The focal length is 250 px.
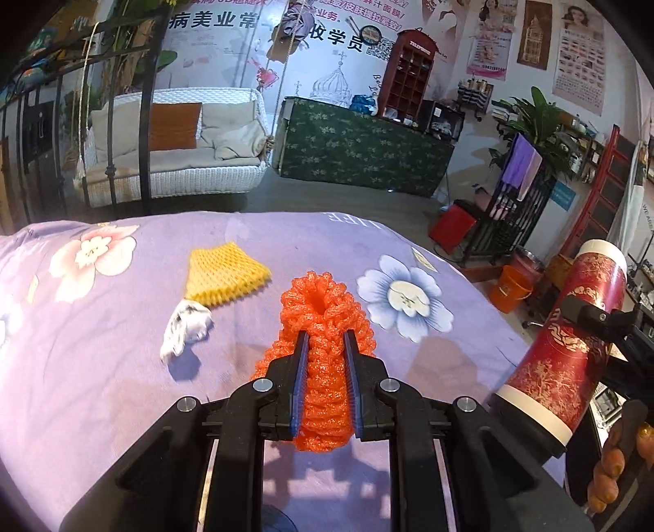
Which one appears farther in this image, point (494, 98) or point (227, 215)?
point (494, 98)

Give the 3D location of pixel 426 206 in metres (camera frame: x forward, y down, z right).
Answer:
(2.458, -0.731, 1.043)

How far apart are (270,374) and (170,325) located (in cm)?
16.5

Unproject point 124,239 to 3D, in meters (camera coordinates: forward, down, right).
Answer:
(0.262, -0.050, -0.284)

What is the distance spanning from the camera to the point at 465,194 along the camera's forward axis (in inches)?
96.42

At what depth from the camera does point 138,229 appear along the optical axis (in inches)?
11.20

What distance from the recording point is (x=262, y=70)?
1704 mm

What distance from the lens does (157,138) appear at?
1160 millimetres

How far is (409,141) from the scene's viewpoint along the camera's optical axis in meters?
2.256

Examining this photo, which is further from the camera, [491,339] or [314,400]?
[491,339]

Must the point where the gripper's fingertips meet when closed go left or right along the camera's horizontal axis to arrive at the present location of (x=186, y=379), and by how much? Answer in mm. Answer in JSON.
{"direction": "left", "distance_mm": 123}

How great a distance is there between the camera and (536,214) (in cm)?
170.3

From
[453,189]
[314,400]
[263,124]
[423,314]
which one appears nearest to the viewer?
[314,400]

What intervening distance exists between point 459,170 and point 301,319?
3111mm

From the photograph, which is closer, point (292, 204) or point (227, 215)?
point (227, 215)

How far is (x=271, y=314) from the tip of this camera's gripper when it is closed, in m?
0.150

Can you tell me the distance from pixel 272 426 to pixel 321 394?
0.039 meters

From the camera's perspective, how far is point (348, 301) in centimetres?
13.0

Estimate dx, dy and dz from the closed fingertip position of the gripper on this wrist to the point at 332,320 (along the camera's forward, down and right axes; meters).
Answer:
(-0.012, -0.013, 0.002)

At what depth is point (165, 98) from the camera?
107.5cm

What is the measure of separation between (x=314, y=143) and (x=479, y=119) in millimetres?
1964

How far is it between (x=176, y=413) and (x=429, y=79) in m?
3.434

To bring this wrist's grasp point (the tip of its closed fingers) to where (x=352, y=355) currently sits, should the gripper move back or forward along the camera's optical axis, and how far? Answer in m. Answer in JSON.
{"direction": "back", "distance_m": 0.036}

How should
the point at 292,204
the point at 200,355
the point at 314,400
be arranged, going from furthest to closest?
1. the point at 292,204
2. the point at 200,355
3. the point at 314,400

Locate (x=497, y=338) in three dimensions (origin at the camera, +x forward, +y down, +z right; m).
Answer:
(0.301, 0.094, 0.251)

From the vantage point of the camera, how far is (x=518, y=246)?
5.761 ft

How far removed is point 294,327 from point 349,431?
0.056 m
